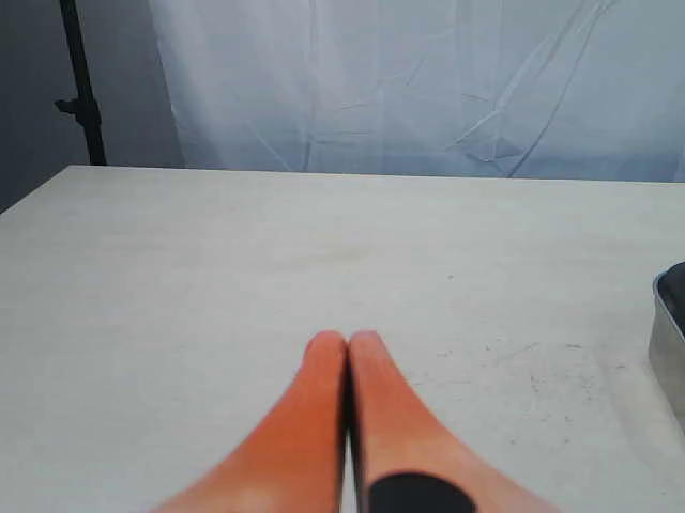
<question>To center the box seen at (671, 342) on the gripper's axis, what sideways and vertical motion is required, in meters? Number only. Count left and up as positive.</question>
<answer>[-0.206, -0.110]</answer>
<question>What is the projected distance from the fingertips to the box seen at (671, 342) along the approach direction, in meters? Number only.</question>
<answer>0.188</answer>
